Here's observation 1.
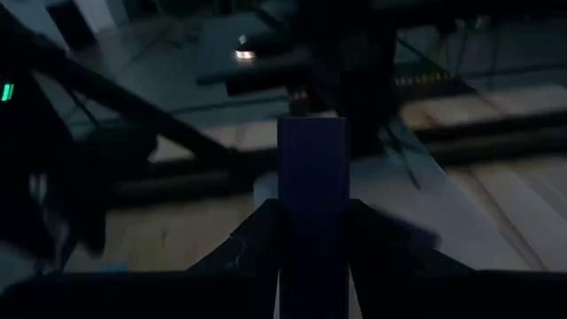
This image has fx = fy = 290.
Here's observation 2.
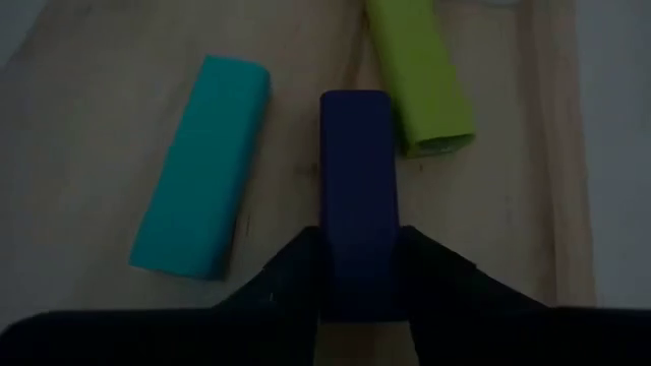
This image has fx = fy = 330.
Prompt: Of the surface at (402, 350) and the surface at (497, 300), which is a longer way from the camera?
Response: The surface at (402, 350).

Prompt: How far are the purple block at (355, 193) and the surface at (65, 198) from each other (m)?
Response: Roughly 0.095 m.

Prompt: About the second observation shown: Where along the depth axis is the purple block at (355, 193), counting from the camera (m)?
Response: Roughly 0.098 m.

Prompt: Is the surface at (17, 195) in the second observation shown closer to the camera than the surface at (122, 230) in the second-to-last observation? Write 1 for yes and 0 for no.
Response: 1

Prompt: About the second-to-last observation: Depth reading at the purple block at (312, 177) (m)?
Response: Roughly 0.096 m.

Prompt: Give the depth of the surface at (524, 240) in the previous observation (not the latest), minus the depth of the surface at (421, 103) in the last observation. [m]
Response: 0.170 m.

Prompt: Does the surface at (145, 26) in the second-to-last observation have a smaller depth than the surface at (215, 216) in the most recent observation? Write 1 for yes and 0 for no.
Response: 0

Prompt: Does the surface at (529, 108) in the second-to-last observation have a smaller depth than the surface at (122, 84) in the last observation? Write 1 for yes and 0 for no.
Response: 0

